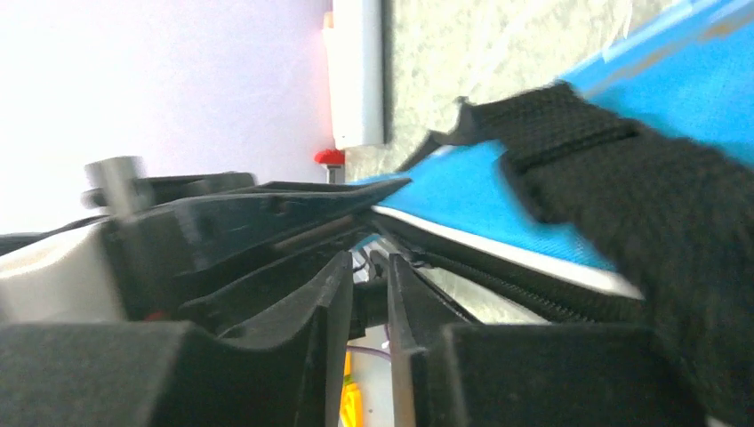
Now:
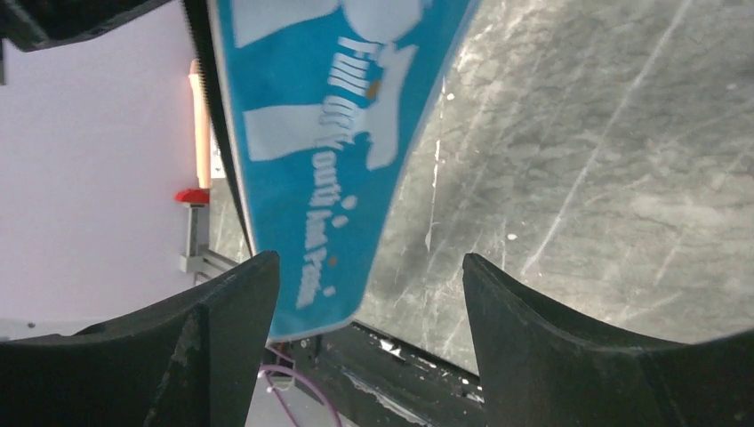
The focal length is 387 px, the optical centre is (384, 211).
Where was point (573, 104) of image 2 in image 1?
out of view
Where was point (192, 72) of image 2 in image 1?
[325, 26]
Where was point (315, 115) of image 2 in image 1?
moved
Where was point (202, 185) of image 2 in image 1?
[337, 146]
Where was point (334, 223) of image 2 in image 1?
moved
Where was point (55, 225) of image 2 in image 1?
hidden
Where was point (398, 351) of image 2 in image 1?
hidden
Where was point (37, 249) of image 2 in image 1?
hidden
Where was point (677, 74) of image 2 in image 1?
out of view
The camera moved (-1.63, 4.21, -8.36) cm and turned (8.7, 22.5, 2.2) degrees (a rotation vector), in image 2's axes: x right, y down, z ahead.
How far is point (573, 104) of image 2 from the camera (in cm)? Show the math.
In image 1: out of view, so can't triangulate
Estimated depth ≈ 29.3 cm
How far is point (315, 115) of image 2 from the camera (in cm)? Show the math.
In image 1: it moved, so can't triangulate
Estimated depth ≈ 20.5 cm
